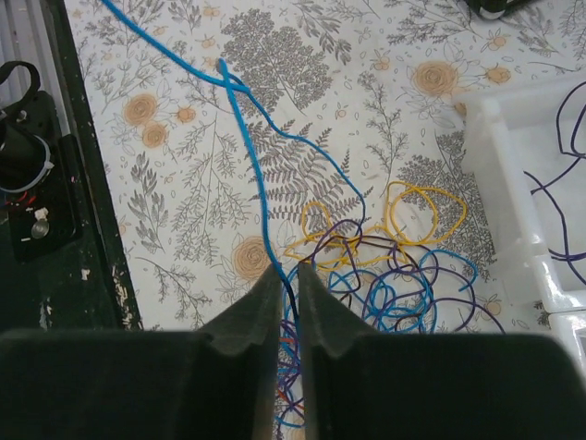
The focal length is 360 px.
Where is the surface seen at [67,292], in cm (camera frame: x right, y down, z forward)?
(-21.3, 6.9, 34.0)

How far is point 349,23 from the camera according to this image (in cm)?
38.0

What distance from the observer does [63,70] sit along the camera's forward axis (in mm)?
441

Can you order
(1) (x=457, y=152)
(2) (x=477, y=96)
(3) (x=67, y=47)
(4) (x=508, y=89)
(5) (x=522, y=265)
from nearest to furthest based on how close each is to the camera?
(5) (x=522, y=265)
(2) (x=477, y=96)
(4) (x=508, y=89)
(1) (x=457, y=152)
(3) (x=67, y=47)

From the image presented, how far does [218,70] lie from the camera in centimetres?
39.0

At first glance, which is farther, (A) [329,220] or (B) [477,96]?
(A) [329,220]

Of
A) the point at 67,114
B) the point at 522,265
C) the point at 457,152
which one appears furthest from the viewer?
the point at 67,114

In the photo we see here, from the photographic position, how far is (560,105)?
28.3 cm

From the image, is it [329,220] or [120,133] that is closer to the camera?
[329,220]

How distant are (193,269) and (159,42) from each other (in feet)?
0.902

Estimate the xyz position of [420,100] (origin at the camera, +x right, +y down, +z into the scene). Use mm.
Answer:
(118, -111, 337)

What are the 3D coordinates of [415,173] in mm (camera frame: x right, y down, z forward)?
(106, -41, 316)

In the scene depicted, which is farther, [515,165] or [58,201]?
[58,201]

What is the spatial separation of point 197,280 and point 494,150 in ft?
0.825

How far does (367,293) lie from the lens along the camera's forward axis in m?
0.290

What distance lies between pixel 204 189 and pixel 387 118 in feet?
0.604

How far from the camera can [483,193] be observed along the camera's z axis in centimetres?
28.3

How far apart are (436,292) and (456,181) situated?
0.096 metres

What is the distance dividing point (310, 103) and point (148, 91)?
0.183 m

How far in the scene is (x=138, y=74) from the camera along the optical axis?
0.409 meters

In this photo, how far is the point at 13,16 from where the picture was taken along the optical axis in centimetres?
48.8

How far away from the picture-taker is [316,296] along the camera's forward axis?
0.339 feet

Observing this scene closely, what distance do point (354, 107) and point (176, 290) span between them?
236mm
